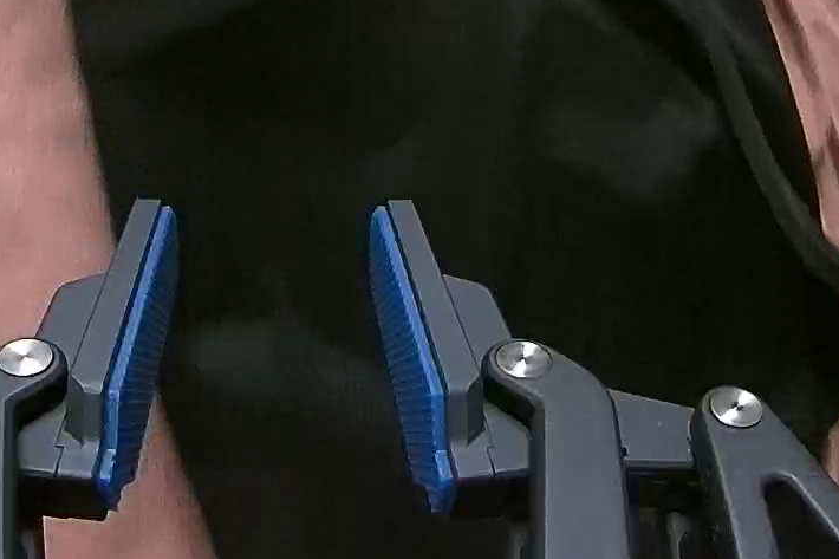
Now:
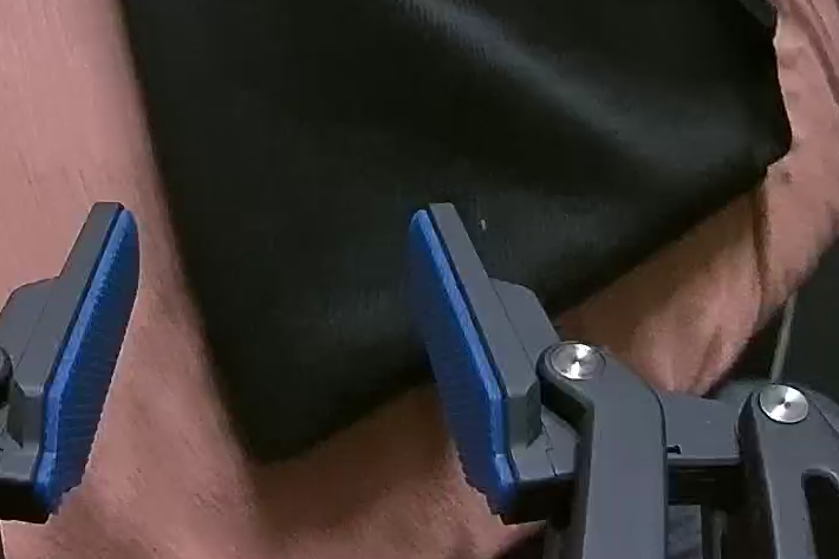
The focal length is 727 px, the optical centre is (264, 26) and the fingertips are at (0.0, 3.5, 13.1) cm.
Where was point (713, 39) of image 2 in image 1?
[793, 320]
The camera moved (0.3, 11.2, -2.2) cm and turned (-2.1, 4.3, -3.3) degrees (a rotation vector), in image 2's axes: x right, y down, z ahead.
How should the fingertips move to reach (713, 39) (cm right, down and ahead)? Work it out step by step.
Same point in image 1: (793, 320)
Lens distortion: too large to triangulate
Estimated depth ≈ 23.9 cm
Right of the camera ≈ 17.1 cm
Down from the camera ≈ 0.5 cm
From the fingertips = (right, down, depth) - fingertips = (17.1, 0.5, 23.9) - (0.0, 3.5, 13.1) = (17.1, -3.0, 10.8) cm
Between the fingers? no
